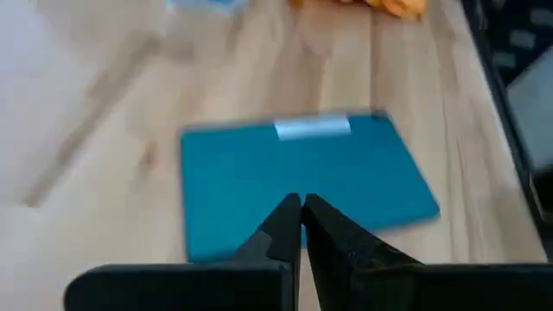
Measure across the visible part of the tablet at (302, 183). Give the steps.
True size ≈ 19.4 cm
Edges: (183, 197), (418, 170)
Size in the image = sqrt((418 - 183)^2 + (197 - 170)^2) = 237 px
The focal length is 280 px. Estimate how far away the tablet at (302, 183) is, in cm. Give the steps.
Depth = focal length * true size / size in the image = 280 * 19.4 / 237 = 22.9 cm
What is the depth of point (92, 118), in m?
0.222
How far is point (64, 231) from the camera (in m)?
0.176
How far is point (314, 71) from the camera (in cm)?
29.0
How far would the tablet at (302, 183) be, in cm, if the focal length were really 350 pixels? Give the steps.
Depth = focal length * true size / size in the image = 350 * 19.4 / 237 = 28.6 cm
